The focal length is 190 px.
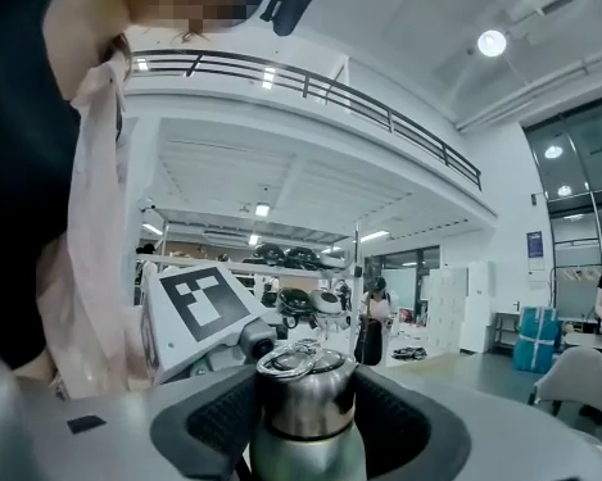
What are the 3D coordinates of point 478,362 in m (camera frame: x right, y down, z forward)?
(2.750, 1.773, 1.933)

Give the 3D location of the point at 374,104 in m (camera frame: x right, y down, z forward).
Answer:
(1.058, -2.081, 2.577)

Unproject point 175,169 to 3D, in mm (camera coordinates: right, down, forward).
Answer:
(-1914, -1131, 2684)

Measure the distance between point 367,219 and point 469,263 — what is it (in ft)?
7.471

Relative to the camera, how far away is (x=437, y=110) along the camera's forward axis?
3.452m

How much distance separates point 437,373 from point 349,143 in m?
3.114

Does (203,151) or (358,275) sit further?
(203,151)

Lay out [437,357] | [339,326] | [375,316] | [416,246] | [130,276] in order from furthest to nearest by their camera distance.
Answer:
[416,246]
[437,357]
[375,316]
[339,326]
[130,276]

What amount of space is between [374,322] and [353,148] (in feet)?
6.452

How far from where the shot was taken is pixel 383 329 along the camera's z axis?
198.3 centimetres

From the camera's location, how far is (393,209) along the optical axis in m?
3.491

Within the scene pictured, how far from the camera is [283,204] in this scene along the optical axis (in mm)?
3508

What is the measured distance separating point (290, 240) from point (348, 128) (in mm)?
1442

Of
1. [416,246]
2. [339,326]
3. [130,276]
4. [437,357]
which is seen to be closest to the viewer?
[130,276]

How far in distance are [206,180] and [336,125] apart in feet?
7.186

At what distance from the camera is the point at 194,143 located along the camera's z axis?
2159 millimetres

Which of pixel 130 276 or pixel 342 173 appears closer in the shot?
pixel 130 276

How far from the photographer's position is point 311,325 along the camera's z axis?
151.2 centimetres

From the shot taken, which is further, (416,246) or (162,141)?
(416,246)

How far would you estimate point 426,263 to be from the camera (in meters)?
4.503

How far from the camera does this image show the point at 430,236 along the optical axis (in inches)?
169.63

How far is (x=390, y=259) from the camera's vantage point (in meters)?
5.614

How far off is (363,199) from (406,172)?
1.246 m
